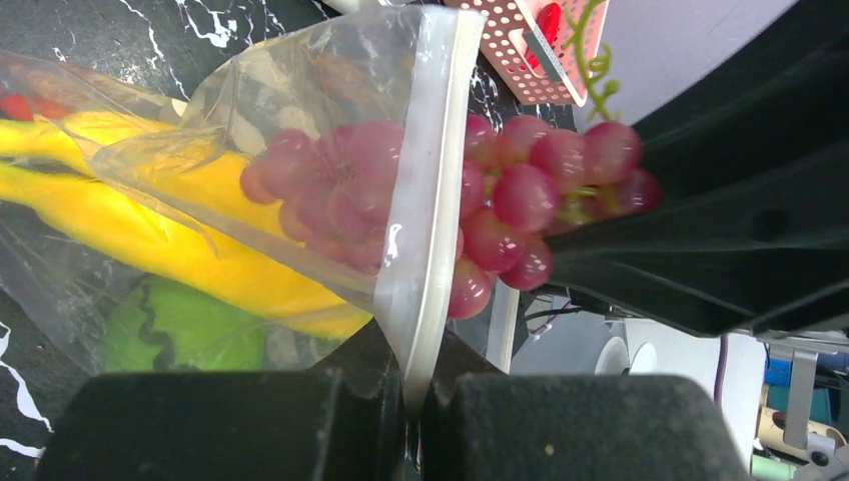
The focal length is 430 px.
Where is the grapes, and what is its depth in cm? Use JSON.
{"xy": [521, 195], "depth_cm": 11.6}
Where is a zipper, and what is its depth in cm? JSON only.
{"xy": [433, 200], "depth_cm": 9.6}
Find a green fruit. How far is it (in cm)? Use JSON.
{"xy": [190, 331], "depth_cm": 24.6}
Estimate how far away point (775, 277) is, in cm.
12.5
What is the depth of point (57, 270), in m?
0.229
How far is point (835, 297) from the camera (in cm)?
12.5
